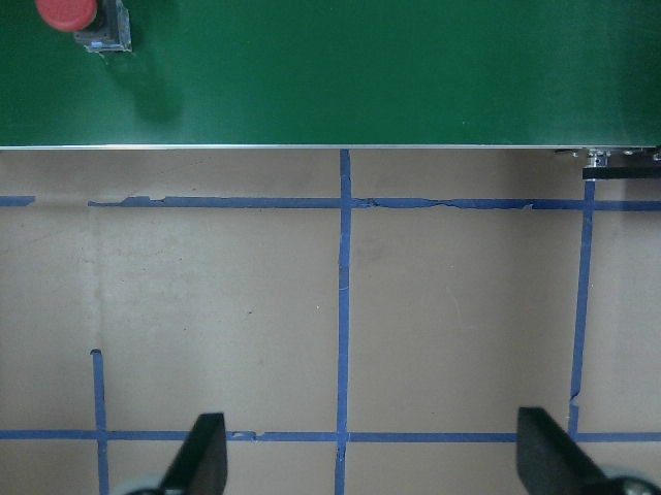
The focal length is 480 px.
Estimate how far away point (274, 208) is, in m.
0.467
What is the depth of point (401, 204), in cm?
46.6
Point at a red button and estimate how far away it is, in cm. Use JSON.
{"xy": [63, 14], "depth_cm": 32.0}
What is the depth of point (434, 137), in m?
0.387
